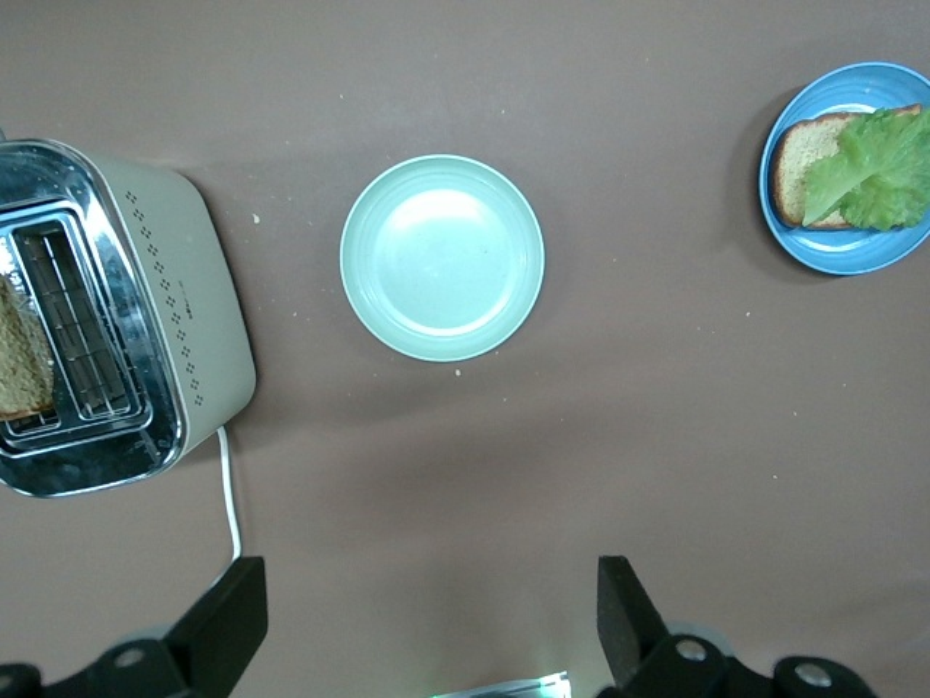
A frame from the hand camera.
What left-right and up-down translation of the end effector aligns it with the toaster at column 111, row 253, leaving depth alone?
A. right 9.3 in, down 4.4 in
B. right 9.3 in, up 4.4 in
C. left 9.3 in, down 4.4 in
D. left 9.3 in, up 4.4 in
D. left 9.3 in, up 4.4 in
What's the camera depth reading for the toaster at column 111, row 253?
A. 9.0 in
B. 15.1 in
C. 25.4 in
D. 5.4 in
B. 15.1 in
